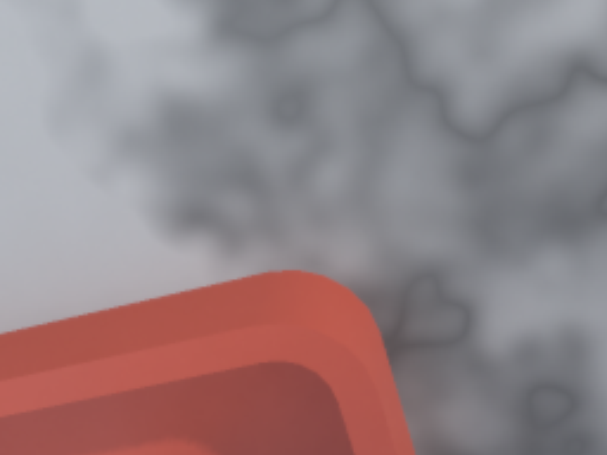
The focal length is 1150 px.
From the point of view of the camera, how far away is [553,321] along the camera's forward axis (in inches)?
5.42

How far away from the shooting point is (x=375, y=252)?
0.446 feet

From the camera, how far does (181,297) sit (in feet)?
0.453

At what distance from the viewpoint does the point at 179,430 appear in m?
0.144

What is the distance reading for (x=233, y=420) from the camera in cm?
14.3
